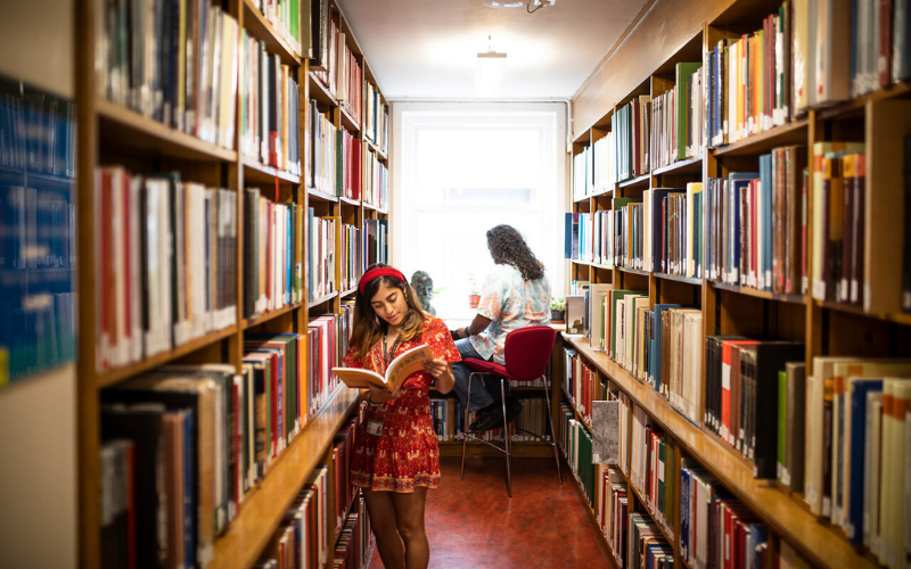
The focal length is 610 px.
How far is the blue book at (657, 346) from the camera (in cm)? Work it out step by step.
Endpoints: (677, 303), (655, 390)
True span ~ 37.5 cm
Span in pixels = sqrt((677 - 655)**2 + (390 - 303)**2) = 90 px
Depth = focal length * true span / span in pixels = 610 * 37.5 / 90 = 254.2 cm
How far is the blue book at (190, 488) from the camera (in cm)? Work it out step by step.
Endpoints: (189, 408), (190, 567)
True span ~ 28.6 cm
Span in pixels = sqrt((190 - 189)**2 + (567 - 408)**2) = 159 px
Depth = focal length * true span / span in pixels = 610 * 28.6 / 159 = 109.7 cm
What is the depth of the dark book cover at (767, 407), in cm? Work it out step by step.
Endpoints: (776, 341), (773, 478)
True span ~ 35.5 cm
Span in pixels = sqrt((776 - 773)**2 + (478 - 341)**2) = 137 px
Depth = focal length * true span / span in pixels = 610 * 35.5 / 137 = 158.1 cm
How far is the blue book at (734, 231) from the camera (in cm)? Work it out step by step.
Endpoints: (748, 172), (727, 282)
True span ~ 33.8 cm
Span in pixels = sqrt((748 - 727)**2 + (282 - 172)**2) = 112 px
Depth = focal length * true span / span in pixels = 610 * 33.8 / 112 = 184.1 cm
